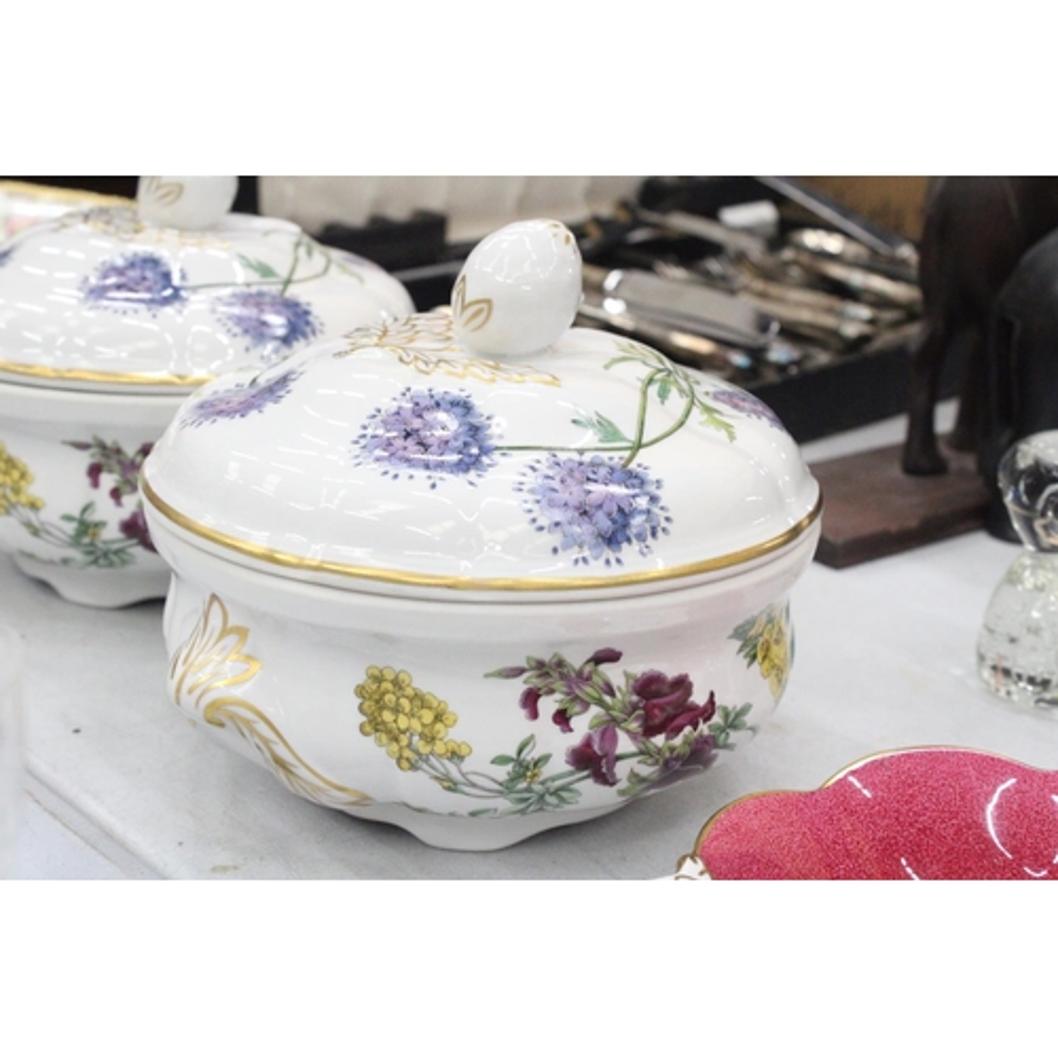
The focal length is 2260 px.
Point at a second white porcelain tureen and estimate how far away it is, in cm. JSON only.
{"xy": [479, 557], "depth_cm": 73.9}
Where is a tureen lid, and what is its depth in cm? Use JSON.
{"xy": [485, 449], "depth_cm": 76.1}
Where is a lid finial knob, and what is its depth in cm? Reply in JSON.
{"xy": [519, 290], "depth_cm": 79.3}
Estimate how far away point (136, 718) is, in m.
0.918
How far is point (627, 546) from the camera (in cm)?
74.7
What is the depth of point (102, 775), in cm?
87.0
